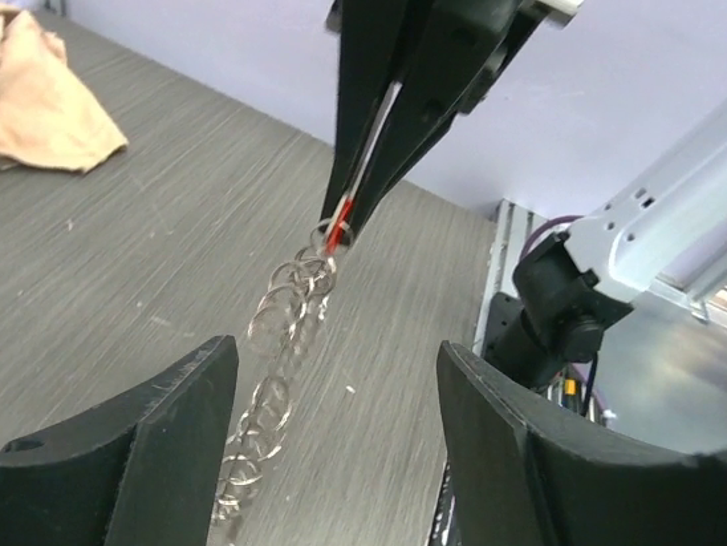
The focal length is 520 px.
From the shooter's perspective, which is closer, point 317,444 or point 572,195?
point 317,444

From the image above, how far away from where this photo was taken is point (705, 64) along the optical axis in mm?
596

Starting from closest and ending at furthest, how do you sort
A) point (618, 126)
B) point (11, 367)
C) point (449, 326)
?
point (11, 367)
point (449, 326)
point (618, 126)

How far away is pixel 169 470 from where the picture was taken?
86 millimetres

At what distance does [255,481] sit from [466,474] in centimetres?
29.2

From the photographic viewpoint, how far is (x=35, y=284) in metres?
0.414

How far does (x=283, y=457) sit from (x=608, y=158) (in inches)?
22.20

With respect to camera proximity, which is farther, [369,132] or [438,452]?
[438,452]

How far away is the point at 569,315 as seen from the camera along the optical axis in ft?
1.377

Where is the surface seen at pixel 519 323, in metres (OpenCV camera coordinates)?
(0.142, 0.046, 0.479)

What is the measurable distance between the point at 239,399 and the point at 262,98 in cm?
49.7

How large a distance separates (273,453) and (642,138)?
0.585m

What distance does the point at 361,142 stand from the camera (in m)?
0.204

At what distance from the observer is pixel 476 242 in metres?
0.667

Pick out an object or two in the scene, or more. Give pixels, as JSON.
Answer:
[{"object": "keyring", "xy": [273, 354]}]

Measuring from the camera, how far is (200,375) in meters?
0.108

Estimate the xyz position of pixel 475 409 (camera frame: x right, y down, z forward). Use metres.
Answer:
(0.022, 0.027, 0.104)

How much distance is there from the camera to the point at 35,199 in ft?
1.562
